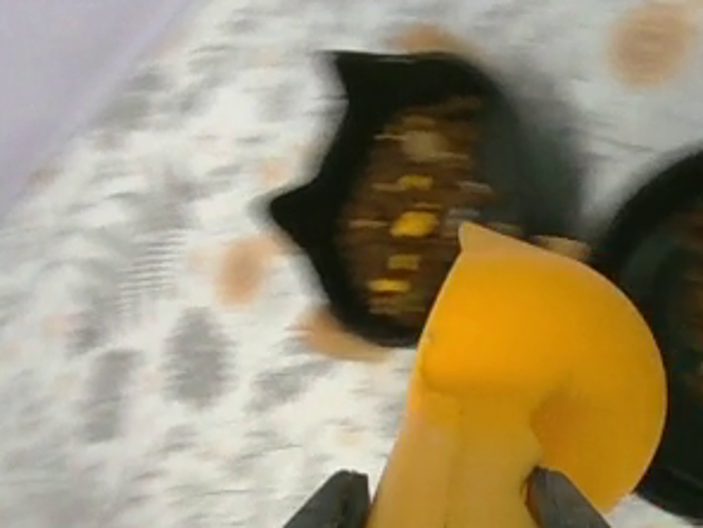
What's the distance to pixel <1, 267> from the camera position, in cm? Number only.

77.9

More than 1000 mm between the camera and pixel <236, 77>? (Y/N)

N.

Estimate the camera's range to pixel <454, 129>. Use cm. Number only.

45.2

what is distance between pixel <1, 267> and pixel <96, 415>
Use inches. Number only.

6.9

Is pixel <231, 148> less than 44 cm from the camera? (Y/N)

N.

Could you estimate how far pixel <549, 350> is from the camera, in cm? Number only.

17.6

